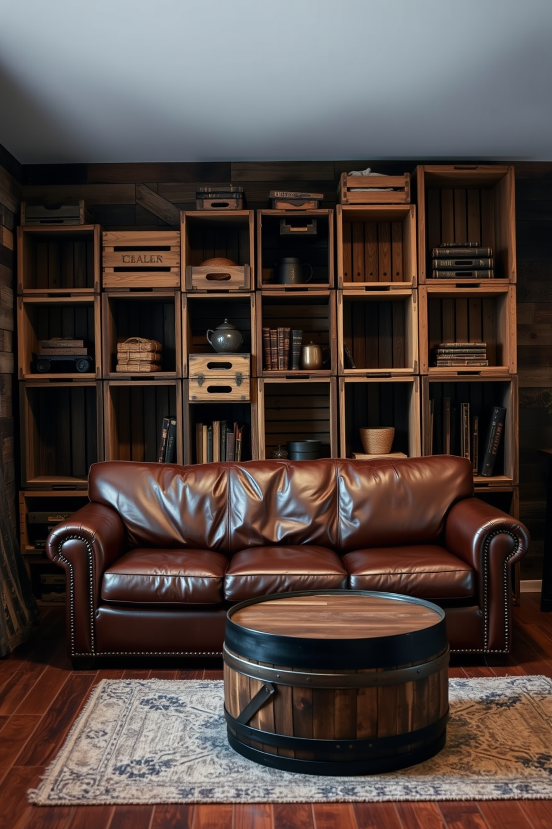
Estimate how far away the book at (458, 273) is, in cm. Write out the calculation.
Opposite edges: (431, 274), (494, 274)
Actual size ≈ 37.4 cm
Size in the image = 494 − 431 = 63 px
Focal length ≈ 760 px
Distance = focal length × actual size / size in the image = 760 × 37.4 / 63 = 451.2 cm
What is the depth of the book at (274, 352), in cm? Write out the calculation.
Opposite edges: (273, 329), (274, 370)
Actual size ≈ 24.9 cm
Size in the image = √((274 − 273)² + (370 − 329)²) = 41 px
Distance = focal length × actual size / size in the image = 760 × 24.9 / 41 = 461.6 cm
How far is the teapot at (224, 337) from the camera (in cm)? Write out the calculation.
Opposite edges: (219, 325), (237, 351)
Actual size ≈ 19.3 cm
Size in the image = √((237 − 219)² + (351 − 325)²) = 32 px
Distance = focal length × actual size / size in the image = 760 × 19.3 / 32 = 458.4 cm
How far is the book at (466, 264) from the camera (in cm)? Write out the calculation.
Opposite edges: (431, 264), (493, 263)
Actual size ≈ 37.4 cm
Size in the image = √((493 − 431)² + (264 − 263)²) = 62 px
Distance = focal length × actual size / size in the image = 760 × 37.4 / 62 = 458.5 cm
